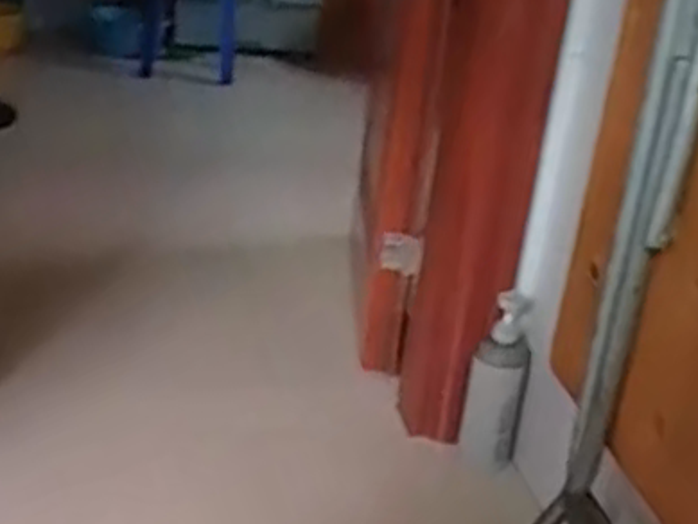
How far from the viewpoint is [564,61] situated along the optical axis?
4.926 feet

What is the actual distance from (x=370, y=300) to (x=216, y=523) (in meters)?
0.48

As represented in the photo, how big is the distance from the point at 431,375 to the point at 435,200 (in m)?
0.27

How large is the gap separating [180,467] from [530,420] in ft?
1.74

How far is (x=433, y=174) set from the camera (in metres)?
1.66

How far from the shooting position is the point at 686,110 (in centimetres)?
102.6

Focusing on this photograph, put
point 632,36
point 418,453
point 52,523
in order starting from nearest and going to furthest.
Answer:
point 632,36
point 52,523
point 418,453

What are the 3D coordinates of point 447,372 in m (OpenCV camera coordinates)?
(0.149, 0.167, 1.648)

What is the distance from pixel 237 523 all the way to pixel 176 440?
0.17 meters

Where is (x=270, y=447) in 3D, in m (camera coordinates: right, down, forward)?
(-0.124, 0.291, 1.692)

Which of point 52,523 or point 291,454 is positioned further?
point 291,454

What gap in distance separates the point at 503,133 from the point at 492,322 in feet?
0.88

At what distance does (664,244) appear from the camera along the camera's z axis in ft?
3.56

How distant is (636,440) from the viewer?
3.781 ft

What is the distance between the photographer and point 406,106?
5.489ft

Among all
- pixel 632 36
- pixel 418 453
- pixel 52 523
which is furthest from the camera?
pixel 418 453

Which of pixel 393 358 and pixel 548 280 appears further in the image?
pixel 393 358

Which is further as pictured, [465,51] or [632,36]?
[465,51]

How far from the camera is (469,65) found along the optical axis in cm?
155.3

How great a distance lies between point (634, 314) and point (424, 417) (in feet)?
2.05

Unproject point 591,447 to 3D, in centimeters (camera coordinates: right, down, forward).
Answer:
(26.2, 20.1, 118.8)

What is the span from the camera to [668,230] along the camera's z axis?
42.52 inches

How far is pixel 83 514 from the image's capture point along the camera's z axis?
1.52 metres
